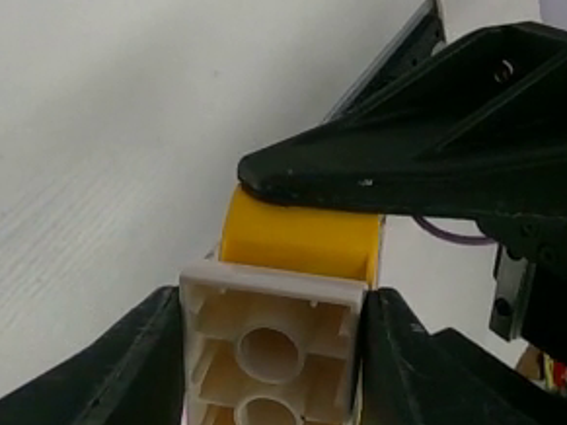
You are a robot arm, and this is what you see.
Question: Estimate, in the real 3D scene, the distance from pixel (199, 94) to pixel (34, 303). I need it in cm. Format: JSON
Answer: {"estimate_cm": 14.4}

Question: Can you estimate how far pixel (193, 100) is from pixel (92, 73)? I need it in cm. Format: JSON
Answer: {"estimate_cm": 7.1}

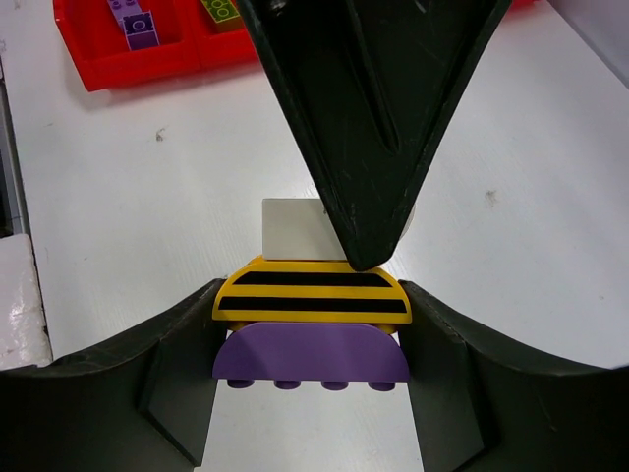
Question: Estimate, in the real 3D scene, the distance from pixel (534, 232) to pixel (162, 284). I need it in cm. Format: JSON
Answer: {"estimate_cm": 36.5}

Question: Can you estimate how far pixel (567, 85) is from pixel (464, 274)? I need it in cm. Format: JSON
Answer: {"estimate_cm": 30.4}

